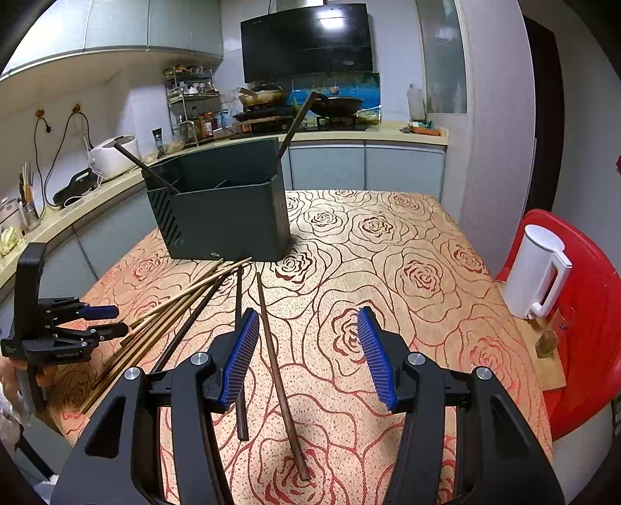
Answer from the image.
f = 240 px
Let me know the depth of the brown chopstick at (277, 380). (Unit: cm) The depth is 18.4 centimeters.
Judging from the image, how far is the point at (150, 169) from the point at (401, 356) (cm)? My estimate is 35.5 centimeters.
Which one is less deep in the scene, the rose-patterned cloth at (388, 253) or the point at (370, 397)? That would be the point at (370, 397).
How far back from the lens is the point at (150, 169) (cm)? The point at (150, 169) sits about 26.7 centimeters away.
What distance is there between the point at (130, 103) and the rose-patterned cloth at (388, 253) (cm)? About 148.5 centimeters, straight-line.
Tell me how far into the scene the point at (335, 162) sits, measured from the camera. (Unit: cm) 106.5 centimeters from the camera.
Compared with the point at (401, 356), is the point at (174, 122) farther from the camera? Yes
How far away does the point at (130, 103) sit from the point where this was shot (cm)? That's 84.8 centimeters.
